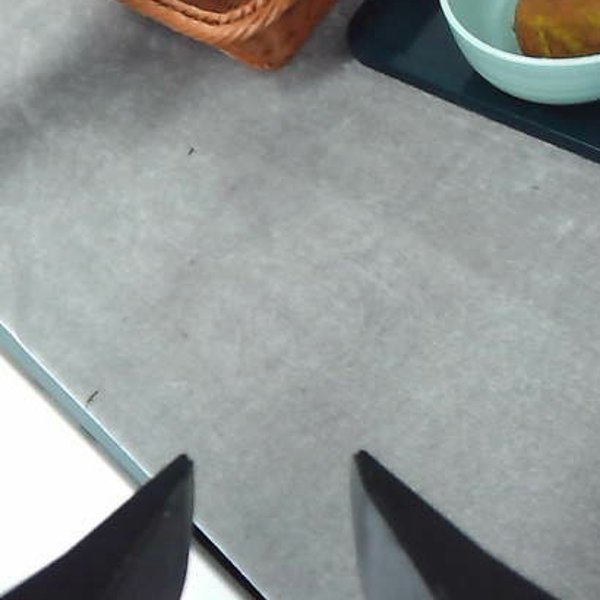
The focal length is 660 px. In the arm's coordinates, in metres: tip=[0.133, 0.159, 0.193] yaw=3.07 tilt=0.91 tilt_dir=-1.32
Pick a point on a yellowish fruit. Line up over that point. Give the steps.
Yellowish fruit: at (597, 8)
Where the gripper would land: (427, 574)
Error right in the picture ≈ 0.105 m
Error up in the picture ≈ 0.223 m
Picture right, in the arm's axes = (cos(yaw), sin(yaw)) = (cos(3.07), sin(3.07)) = (-0.997, 0.072)
Picture up, in the arm's axes = (-sin(yaw), cos(yaw)) = (-0.072, -0.997)
Move = error right × picture right + error up × picture up = 0.105 × (-0.997, 0.072) + 0.223 × (-0.072, -0.997) = (-0.121, -0.215) m
Goal = tip + move = (0.133, 0.159) + (-0.121, -0.215) = (0.012, -0.056) m
Distance to move = √((-0.121)² + (-0.215)²) = 0.247 m
Lined up already (within 0.02 m)? 0.247 ≥ 0.02, so no
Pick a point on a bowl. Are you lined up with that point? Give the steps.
Bowl: at (549, 78)
Where the gripper would land: (427, 574)
Error right in the picture ≈ 0.080 m
Error up in the picture ≈ 0.189 m
Picture right, in the arm's axes = (cos(yaw), sin(yaw)) = (cos(3.07), sin(3.07)) = (-0.997, 0.072)
Picture up, in the arm's axes = (-sin(yaw), cos(yaw)) = (-0.072, -0.997)
Move = error right × picture right + error up × picture up = 0.080 × (-0.997, 0.072) + 0.189 × (-0.072, -0.997) = (-0.093, -0.183) m
Goal = tip + move = (0.133, 0.159) + (-0.093, -0.183) = (0.040, -0.024) m
Distance to move = √((-0.093)² + (-0.183)²) = 0.205 m
Lined up (within 0.02 m)? 0.205 ≥ 0.02, so no
